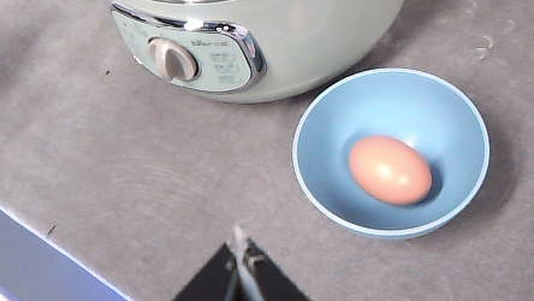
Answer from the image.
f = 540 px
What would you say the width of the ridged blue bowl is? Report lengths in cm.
11.9
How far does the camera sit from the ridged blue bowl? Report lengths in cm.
39.0
